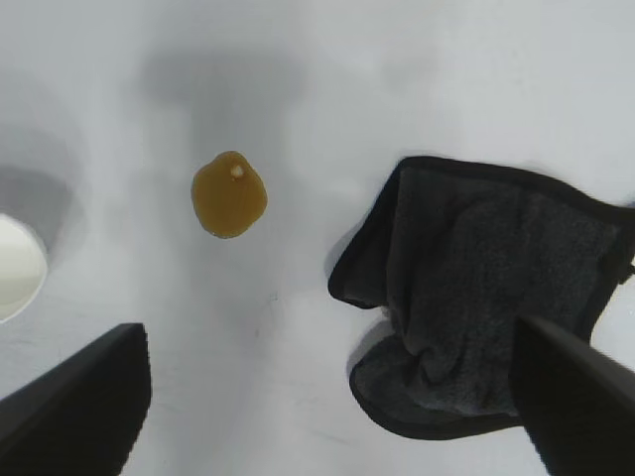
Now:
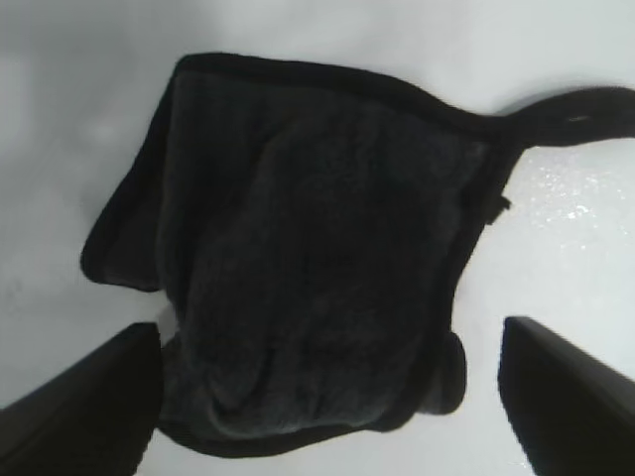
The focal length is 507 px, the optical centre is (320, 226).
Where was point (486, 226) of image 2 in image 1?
[618, 285]
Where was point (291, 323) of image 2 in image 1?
[477, 332]
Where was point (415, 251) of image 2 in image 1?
[562, 298]
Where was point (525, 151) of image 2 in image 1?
out of view
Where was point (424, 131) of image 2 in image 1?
[572, 215]
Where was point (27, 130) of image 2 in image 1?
[297, 197]
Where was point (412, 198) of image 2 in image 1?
[561, 261]
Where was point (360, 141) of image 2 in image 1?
[525, 218]
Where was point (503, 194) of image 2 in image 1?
[632, 263]
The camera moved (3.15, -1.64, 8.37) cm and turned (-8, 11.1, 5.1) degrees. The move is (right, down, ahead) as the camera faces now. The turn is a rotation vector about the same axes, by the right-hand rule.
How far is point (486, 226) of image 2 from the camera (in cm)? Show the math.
Same point in image 1: (618, 285)
Lens distortion: small
Corrected for the turn = (618, 285) rotated by (8, -11.1, -5.1) degrees = (498, 192)
Disparity in y = 192 - 226 = -34 px
Pixels from centre = 192 - 226 = -34 px
Depth = (focal length × move down - pixels from centre × move ahead) / disparity = (507 × (-1.64) - (-34) × 8.37) / (-34) = (-831.48 - (-284.58)) / (-34) = -546.9 / (-34) = 16.1 cm
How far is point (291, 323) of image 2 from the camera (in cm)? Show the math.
Same point in image 1: (477, 332)
Lens distortion: small
Corrected for the turn = (477, 332) rotated by (8, -11.1, -5.1) degrees = (378, 248)
Disparity in x = 378 - 291 = 87 px
Pixels from centre = 378 - 320 = 58 px
Depth = (focal length × move right - pixels from centre × move ahead) / disparity = (507 × 3.15 - 58 × 8.37) / 87 = (1597.05 - 485.46) / 87 = 1111.59 / 87 = 12.8 cm
